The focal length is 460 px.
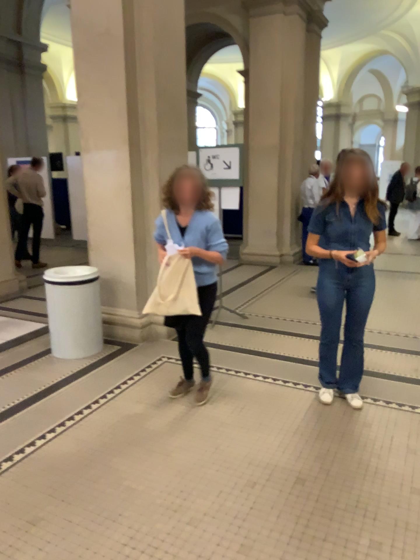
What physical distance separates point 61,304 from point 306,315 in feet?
8.18

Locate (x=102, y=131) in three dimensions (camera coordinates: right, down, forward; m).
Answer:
(-0.96, -1.30, 4.08)

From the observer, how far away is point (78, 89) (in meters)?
4.15

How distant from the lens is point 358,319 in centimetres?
304

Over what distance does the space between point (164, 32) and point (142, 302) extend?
2.37m

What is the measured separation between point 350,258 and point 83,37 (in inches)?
116

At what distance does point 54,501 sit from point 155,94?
10.6 ft

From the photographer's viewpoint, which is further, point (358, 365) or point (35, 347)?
point (35, 347)

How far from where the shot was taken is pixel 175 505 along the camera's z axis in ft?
7.14

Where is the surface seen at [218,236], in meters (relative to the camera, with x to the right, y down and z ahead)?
(0.05, -0.26, 2.89)

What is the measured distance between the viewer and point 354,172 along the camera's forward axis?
2.74 metres

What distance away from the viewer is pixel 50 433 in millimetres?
2787

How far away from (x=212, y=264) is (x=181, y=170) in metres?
0.61

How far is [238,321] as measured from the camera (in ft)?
15.5

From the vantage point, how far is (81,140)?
4277 mm

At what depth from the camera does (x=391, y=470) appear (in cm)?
241

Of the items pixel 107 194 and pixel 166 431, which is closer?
pixel 166 431

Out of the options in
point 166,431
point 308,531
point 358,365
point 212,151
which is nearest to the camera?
point 308,531

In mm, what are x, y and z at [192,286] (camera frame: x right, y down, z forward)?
(-115, 51, 2875)

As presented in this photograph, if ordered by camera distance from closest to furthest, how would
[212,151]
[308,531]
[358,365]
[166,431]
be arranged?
1. [308,531]
2. [166,431]
3. [358,365]
4. [212,151]

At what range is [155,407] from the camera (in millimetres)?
3090

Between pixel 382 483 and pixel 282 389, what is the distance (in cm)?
111

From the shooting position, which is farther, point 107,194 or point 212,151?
point 212,151
